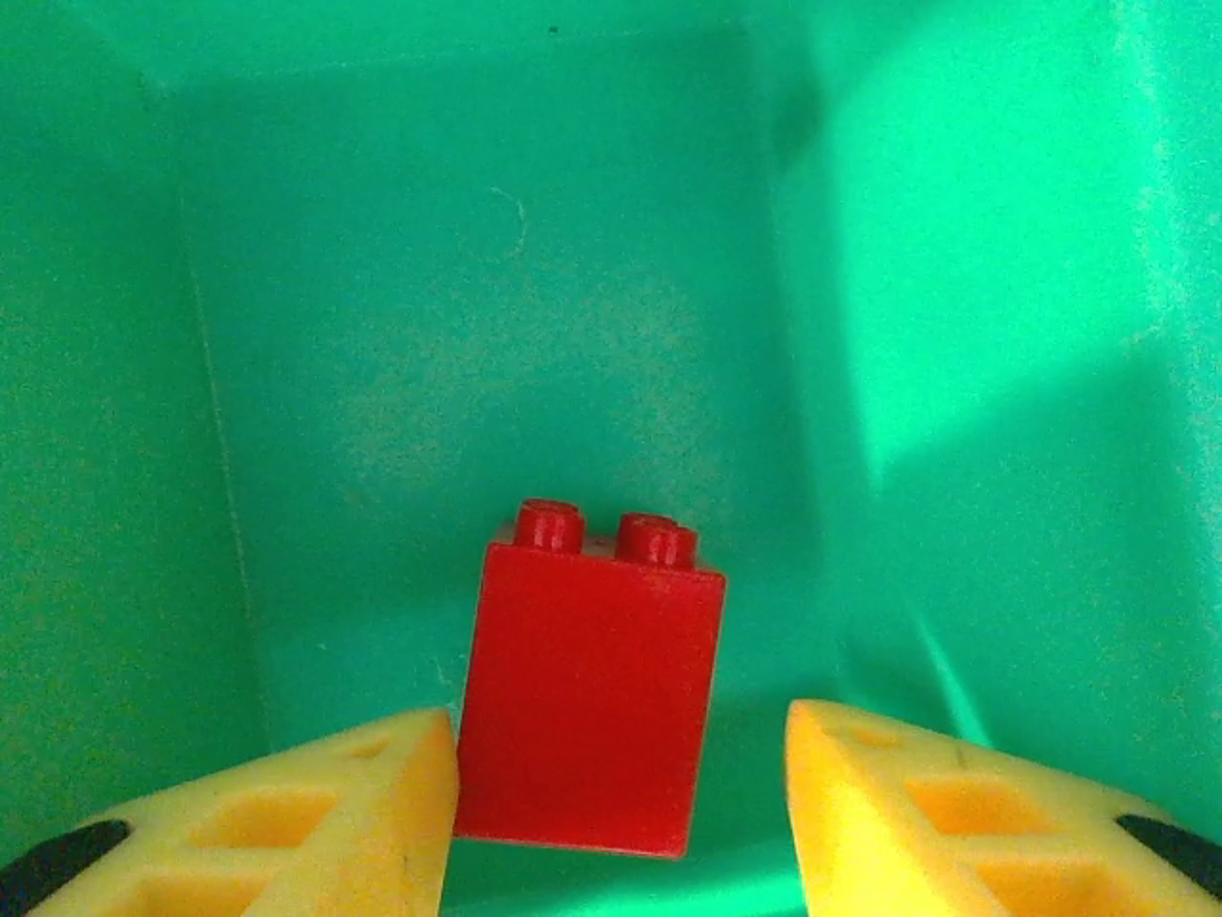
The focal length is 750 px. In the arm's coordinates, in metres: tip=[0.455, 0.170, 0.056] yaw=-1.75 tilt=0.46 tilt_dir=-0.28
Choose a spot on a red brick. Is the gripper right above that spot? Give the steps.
Red brick: pixel (592, 688)
Spot straight below the gripper: (620, 734)
Gap right in the picture: about -0.003 m
Gap up in the picture: about 0.006 m
Picture right, in the arm's axes = (cos(yaw), sin(yaw)) = (cos(-1.75), sin(-1.75)) = (-0.178, -0.984)
Picture up, in the arm's axes = (-sin(yaw), cos(yaw)) = (0.984, -0.178)
Move = gap right * picture right + gap up * picture up = -0.003 * (-0.178, -0.984) + 0.006 * (0.984, -0.178) = (0.006, 0.002) m
Target = tip + move = (0.455, 0.170) + (0.006, 0.002) = (0.461, 0.172) m
Distance to move = sqrt(0.006^2 + 0.002^2) = 0.006 m
Lined up (within 0.02 m)? 0.006 < 0.02, so yes
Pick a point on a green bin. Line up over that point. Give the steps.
Green bin: pixel (478, 287)
Spot straight below the gripper: (620, 734)
Gap right in the picture: about -0.021 m
Gap up in the picture: about 0.064 m
Picture right, in the arm's axes = (cos(yaw), sin(yaw)) = (cos(-1.75), sin(-1.75)) = (-0.178, -0.984)
Picture up, in the arm's axes = (-sin(yaw), cos(yaw)) = (0.984, -0.178)
Move = gap right * picture right + gap up * picture up = -0.021 * (-0.178, -0.984) + 0.064 * (0.984, -0.178) = (0.067, 0.009) m
Target = tip + move = (0.455, 0.170) + (0.067, 0.009) = (0.522, 0.179) m
Distance to move = sqrt(0.067^2 + 0.009^2) = 0.068 m
Lined up to begin with (within 0.02 m)? 0.068 >= 0.02, so no
